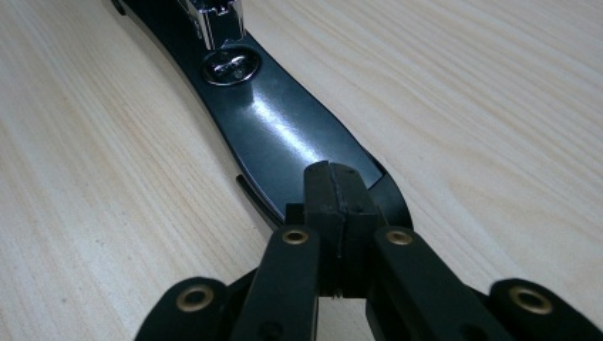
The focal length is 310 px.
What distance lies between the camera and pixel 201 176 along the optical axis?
0.435 ft

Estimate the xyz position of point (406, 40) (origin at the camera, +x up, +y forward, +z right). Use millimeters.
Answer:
(76, 180, 61)

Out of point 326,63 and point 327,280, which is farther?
point 326,63

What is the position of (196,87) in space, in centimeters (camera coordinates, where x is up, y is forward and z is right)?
(3.6, 13.6, -4.6)

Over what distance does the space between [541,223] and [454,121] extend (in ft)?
0.192

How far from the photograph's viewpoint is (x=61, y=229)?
4.69 inches

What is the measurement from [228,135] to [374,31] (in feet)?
0.376

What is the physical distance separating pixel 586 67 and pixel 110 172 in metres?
0.257

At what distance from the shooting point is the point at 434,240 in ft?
0.410

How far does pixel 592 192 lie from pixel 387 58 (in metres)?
0.115

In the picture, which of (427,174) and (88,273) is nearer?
(88,273)

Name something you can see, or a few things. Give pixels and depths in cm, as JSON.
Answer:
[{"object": "shiny staple channel", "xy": [216, 17], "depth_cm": 11.7}]

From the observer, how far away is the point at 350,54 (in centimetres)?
17.2

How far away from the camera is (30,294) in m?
0.108

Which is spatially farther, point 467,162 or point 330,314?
point 467,162

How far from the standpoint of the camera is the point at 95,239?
0.118 metres

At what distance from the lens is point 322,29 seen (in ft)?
0.591

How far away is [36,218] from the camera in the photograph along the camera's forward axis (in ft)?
0.396
